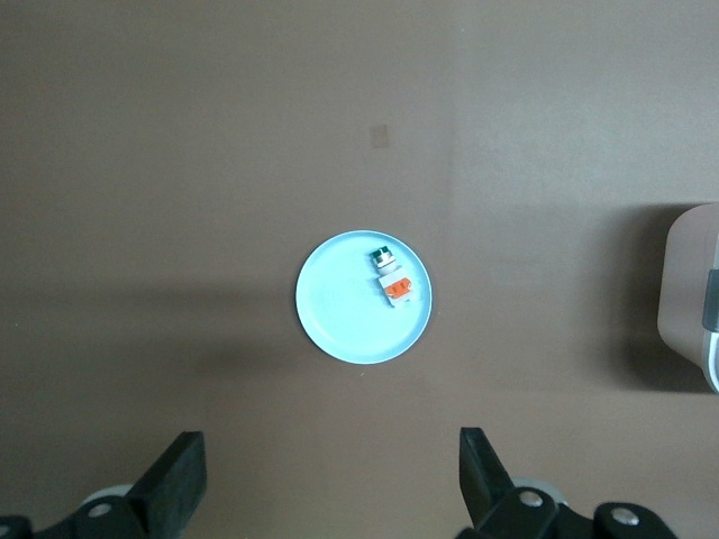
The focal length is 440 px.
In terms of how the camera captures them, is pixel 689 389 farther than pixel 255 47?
Yes

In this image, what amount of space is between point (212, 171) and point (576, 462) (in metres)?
0.65

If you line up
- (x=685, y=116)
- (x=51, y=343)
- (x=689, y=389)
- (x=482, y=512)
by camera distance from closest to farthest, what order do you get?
1. (x=482, y=512)
2. (x=685, y=116)
3. (x=689, y=389)
4. (x=51, y=343)

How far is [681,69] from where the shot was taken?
0.53m

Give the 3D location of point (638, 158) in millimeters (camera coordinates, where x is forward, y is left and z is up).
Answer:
(553, -352, 148)

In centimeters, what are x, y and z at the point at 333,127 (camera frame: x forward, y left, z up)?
(56.8, 4.0, 19.1)

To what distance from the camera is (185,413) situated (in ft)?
2.10

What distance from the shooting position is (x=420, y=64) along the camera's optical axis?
1.806ft

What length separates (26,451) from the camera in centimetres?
66.6

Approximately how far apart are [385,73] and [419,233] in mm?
209

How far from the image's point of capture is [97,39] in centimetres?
56.7

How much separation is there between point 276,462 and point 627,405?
508mm

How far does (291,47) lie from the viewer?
0.56 m

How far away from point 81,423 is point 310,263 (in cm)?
43.5

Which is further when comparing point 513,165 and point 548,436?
point 548,436

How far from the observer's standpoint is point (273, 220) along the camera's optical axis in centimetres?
59.1

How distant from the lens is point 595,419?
0.61m

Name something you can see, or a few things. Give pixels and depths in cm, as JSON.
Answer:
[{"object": "plate", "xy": [336, 314], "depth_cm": 60.2}, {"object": "table", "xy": [331, 471], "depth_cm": 64.2}]
